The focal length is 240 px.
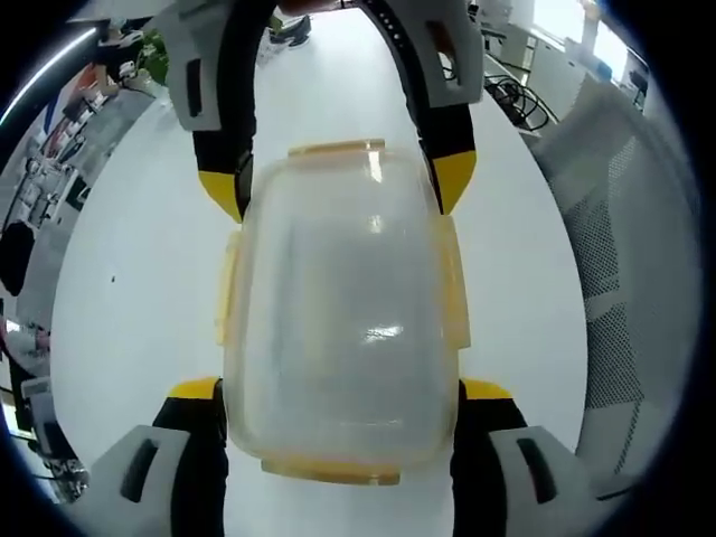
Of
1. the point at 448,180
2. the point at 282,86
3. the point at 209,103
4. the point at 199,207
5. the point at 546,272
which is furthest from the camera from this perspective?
the point at 282,86

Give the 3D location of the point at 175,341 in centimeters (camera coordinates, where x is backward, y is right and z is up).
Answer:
(-19.1, -18.9, -7.5)

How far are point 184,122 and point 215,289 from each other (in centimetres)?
17.0

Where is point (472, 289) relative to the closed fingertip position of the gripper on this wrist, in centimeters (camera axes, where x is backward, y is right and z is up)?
(-4.3, 9.6, 3.6)

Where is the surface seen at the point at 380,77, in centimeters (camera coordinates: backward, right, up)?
(-29.3, 4.6, 32.0)

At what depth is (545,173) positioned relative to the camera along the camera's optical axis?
20.0 cm

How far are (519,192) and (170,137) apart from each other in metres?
0.687

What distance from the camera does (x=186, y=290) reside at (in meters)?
0.209

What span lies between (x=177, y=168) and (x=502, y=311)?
497mm

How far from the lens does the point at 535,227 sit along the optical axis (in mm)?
174

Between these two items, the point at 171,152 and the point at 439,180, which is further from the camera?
the point at 171,152

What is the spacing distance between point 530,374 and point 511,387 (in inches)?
0.81

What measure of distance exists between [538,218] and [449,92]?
0.188 metres

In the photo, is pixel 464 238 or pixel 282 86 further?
pixel 282 86

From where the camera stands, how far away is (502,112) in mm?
234

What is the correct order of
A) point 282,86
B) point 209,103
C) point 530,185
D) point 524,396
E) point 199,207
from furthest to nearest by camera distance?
point 282,86 → point 199,207 → point 530,185 → point 524,396 → point 209,103

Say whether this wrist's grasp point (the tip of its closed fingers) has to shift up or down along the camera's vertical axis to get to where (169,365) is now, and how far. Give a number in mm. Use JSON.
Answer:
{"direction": "down", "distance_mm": 52}

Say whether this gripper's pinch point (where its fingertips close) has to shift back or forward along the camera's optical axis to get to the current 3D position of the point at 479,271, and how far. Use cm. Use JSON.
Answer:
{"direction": "forward", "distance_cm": 4.6}

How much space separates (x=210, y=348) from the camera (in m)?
0.183

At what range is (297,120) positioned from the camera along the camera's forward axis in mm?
273

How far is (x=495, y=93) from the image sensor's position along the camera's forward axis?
0.395 m

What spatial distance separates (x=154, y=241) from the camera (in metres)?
0.249

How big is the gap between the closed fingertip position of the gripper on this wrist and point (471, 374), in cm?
9.6

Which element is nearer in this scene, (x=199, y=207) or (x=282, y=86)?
(x=199, y=207)

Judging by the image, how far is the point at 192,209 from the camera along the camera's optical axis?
24.9 cm

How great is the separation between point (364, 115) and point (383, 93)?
0.070 meters

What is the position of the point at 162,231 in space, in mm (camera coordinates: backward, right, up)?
(-251, -268, 56)
